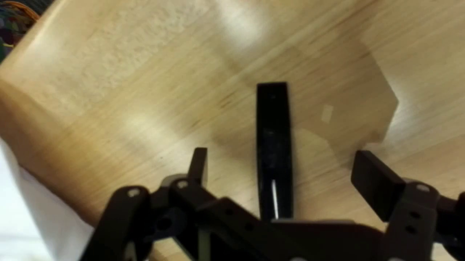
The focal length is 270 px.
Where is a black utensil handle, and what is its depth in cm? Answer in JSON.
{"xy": [273, 121], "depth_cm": 15.6}
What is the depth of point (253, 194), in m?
0.187
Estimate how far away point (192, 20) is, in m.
0.137
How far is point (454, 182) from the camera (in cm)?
16.2
